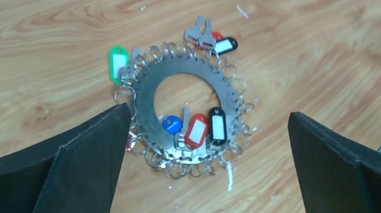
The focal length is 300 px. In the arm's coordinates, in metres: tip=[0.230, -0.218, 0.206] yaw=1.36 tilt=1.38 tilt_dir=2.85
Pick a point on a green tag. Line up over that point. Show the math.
Green tag: pixel (117, 62)
Where the gripper would land: (140, 177)
Offset right in the image ≈ -0.044 m
Offset up in the image ≈ 0.125 m
Image right, in the arm's axes = (cos(yaw), sin(yaw)) = (cos(1.36), sin(1.36)) = (0.209, 0.978)
Image up, in the arm's axes = (-sin(yaw), cos(yaw)) = (-0.978, 0.209)
Move = offset right × image right + offset up × image up = -0.044 × (0.209, 0.978) + 0.125 × (-0.978, 0.209) = (-0.131, -0.017) m
New position = tip + move = (0.230, -0.218) + (-0.131, -0.017) = (0.099, -0.235) m
Length of the move = √((-0.131)² + (-0.017)²) = 0.132 m
Lined up already (within 0.02 m)? 0.132 ≥ 0.02, so no
